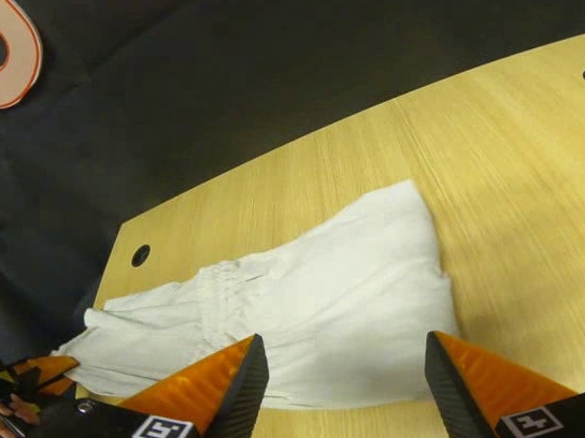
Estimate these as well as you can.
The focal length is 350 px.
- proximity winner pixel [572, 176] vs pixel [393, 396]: pixel [393, 396]
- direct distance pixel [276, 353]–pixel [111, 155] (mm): 429
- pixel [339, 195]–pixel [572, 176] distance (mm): 287
